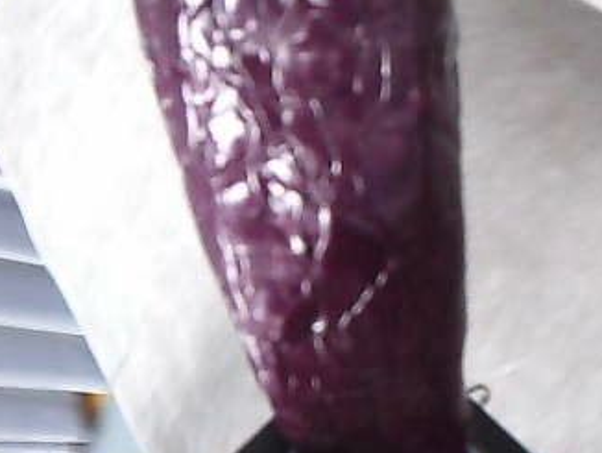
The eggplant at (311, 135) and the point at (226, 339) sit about 27.7 centimetres from each other.
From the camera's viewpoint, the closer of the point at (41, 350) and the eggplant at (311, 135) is the eggplant at (311, 135).
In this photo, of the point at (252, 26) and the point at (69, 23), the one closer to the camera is the point at (252, 26).
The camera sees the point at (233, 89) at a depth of 8.8 centimetres.
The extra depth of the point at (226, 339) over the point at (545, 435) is 12.4 centimetres.
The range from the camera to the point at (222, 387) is 35.1 centimetres.
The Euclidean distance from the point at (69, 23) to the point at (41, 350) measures 127.9 centimetres.
